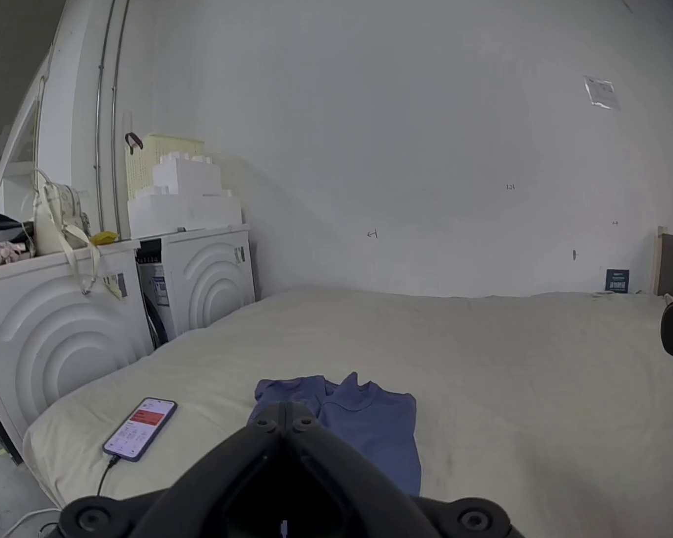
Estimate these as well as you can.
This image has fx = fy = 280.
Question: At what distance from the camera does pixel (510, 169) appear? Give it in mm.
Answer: 1041

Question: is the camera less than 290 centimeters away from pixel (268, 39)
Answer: yes

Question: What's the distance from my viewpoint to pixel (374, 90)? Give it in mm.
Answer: 1145

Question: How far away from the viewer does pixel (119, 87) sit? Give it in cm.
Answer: 122.1

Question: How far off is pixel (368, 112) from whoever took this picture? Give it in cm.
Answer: 117.6

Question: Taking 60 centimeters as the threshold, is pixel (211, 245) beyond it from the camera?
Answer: yes

